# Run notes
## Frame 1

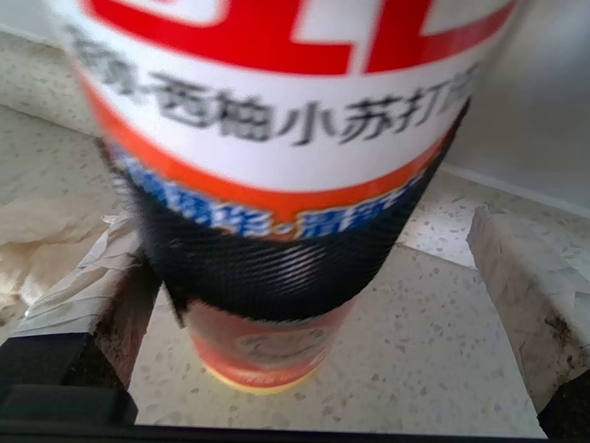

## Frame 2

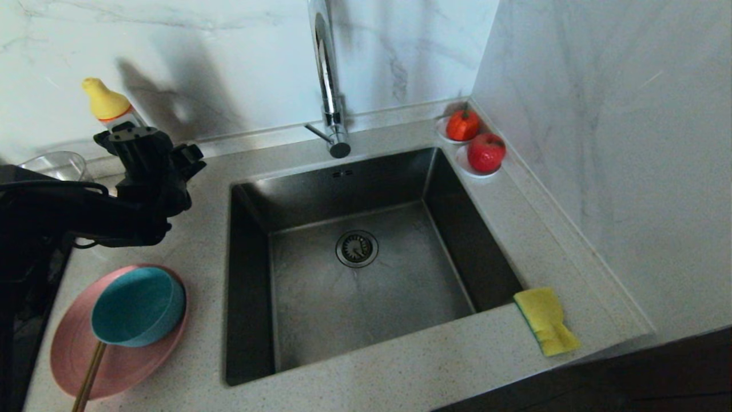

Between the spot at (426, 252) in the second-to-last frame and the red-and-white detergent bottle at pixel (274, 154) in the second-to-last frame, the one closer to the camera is the red-and-white detergent bottle at pixel (274, 154) in the second-to-last frame.
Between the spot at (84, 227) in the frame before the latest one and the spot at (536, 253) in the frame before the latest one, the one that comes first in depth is the spot at (536, 253) in the frame before the latest one.
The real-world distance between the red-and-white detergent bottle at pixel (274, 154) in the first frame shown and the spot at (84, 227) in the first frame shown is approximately 16.1cm.
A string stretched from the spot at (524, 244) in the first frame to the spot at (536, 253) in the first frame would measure 0.4cm.
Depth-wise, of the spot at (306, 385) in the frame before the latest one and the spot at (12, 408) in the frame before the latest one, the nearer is the spot at (12, 408) in the frame before the latest one.
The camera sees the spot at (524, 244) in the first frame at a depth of 10.8cm.
